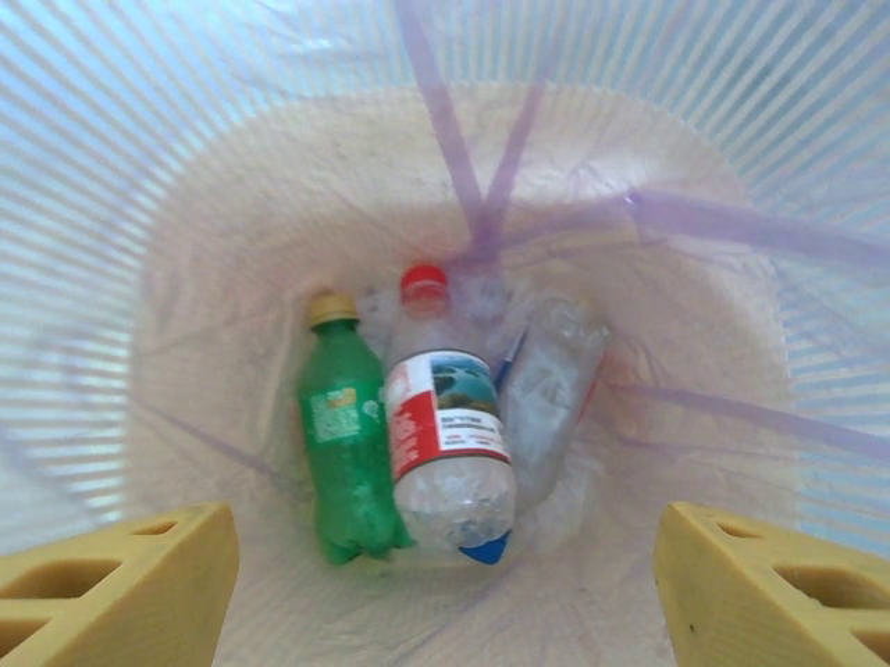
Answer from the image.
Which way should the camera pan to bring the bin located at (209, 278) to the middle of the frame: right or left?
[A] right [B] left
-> B
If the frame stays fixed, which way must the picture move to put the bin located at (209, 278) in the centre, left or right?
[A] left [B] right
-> B
